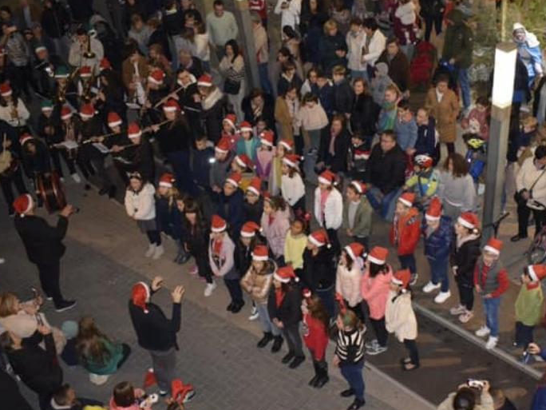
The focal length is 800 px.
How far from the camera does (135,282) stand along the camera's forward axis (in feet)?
39.2

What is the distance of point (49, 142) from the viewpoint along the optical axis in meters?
13.5

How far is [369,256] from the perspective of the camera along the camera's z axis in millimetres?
8922

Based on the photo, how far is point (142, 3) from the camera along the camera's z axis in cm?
1688

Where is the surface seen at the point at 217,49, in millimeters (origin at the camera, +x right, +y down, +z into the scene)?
(-1020, -2890, 15248)

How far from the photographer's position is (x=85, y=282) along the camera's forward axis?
39.8 feet

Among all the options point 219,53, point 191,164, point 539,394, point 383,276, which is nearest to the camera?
point 539,394

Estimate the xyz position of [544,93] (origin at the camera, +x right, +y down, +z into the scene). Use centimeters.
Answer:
(414, -170, 1198)

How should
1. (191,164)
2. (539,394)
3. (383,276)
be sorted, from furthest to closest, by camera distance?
(191,164) > (383,276) > (539,394)

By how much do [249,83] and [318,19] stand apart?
2.06 metres

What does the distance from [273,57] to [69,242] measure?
6.41 m

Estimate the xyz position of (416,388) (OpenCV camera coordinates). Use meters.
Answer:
(1.69, 2.16, 9.30)

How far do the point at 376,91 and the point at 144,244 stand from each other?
444 cm

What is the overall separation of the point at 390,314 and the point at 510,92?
9.39 ft

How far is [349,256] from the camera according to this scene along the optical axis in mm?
9178

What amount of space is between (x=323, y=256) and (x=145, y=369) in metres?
2.84

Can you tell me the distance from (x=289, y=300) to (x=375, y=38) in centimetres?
619

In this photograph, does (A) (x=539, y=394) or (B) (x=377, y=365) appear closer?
(A) (x=539, y=394)

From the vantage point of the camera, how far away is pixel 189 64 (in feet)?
44.4

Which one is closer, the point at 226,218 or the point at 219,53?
the point at 226,218

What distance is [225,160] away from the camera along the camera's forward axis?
11715 millimetres

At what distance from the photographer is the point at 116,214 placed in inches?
534
